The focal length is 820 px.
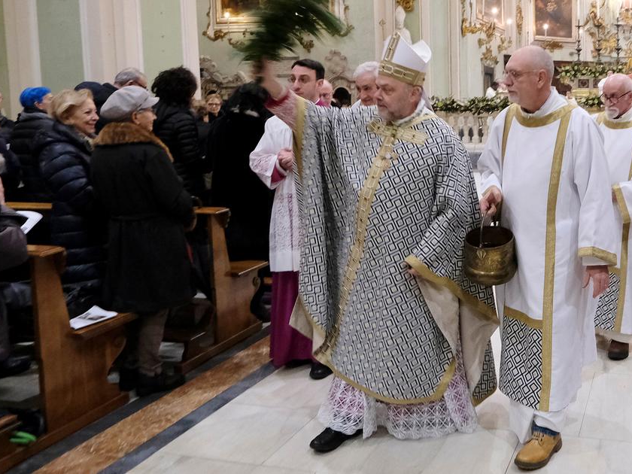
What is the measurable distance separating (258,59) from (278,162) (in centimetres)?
165

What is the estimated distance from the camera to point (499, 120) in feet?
11.6

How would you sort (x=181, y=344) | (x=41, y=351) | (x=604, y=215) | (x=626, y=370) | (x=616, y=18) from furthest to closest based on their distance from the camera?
(x=616, y=18) > (x=181, y=344) > (x=626, y=370) > (x=41, y=351) > (x=604, y=215)

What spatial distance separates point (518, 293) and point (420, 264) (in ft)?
1.42

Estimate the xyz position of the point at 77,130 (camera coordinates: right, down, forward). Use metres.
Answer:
(-1.27, -0.57, 4.39)

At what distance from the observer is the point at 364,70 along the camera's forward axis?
4.30m

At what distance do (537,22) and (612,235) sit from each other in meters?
27.2

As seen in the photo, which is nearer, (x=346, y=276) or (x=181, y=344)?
(x=346, y=276)

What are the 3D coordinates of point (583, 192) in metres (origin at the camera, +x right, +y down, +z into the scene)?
(1.06, -0.17, 3.23)

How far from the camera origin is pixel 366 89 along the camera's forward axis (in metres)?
4.33

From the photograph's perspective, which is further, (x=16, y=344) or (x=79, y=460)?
(x=16, y=344)

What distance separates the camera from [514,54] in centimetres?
333

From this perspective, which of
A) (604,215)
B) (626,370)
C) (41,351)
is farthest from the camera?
(626,370)

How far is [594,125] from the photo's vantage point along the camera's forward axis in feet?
10.8

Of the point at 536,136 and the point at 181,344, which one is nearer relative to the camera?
the point at 536,136

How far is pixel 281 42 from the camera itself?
2.60 meters

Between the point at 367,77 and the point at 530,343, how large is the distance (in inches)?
67.0

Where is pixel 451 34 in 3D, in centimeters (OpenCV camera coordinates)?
(349, -521, 2100)

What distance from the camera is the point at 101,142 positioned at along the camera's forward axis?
162 inches

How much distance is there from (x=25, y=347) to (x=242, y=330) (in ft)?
4.47

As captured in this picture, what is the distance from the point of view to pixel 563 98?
3.34 m

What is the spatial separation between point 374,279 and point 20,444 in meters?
1.69

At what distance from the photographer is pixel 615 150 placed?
4738 mm
